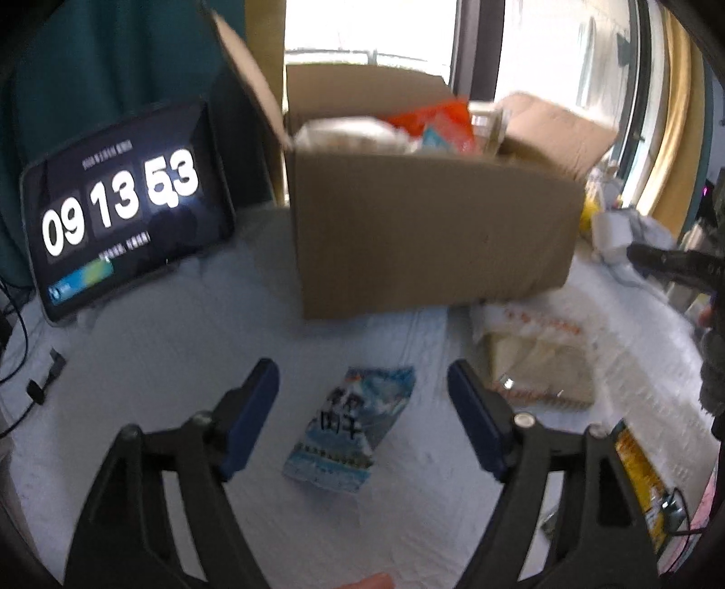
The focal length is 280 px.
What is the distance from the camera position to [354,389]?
13.7cm

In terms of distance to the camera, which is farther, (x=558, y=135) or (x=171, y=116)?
(x=558, y=135)

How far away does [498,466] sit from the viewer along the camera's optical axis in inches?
2.36

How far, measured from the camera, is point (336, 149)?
130 millimetres

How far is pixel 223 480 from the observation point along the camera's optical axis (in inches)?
2.25

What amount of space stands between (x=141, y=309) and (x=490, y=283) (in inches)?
12.22

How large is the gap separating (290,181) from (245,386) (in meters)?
0.101

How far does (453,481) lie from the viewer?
0.130 meters

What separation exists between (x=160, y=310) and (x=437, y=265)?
23.7 centimetres

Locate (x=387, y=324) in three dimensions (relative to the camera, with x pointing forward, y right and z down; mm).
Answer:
(217, 21, 24)

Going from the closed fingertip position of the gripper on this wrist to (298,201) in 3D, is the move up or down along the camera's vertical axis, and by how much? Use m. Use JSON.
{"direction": "up", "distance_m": 0.082}

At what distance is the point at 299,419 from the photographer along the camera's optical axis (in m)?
0.156

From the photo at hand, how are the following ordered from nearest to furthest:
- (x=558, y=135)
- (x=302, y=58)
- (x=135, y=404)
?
(x=135, y=404), (x=558, y=135), (x=302, y=58)

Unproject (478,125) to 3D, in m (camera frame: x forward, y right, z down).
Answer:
(0.280, 0.149, -0.210)

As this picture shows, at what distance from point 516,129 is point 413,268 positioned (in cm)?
27.7

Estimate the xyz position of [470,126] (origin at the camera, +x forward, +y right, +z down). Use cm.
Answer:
(26.6, 13.0, -19.7)

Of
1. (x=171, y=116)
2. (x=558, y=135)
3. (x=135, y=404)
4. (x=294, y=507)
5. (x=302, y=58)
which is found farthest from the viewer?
(x=302, y=58)

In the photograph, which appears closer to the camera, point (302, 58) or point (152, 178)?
point (152, 178)

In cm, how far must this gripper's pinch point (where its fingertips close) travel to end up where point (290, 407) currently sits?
6.5

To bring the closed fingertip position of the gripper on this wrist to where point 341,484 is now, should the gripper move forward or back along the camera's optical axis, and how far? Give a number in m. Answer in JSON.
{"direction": "back", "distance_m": 0.020}

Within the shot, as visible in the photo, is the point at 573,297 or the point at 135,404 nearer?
the point at 135,404

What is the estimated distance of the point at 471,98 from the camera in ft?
1.225

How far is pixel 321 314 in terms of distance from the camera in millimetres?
179

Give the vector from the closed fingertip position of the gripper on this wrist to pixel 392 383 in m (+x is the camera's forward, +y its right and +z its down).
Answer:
(0.010, 0.017, 0.012)

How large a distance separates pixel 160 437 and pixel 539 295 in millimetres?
322

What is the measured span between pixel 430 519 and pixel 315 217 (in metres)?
0.180

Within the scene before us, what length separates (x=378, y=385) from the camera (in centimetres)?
14.0
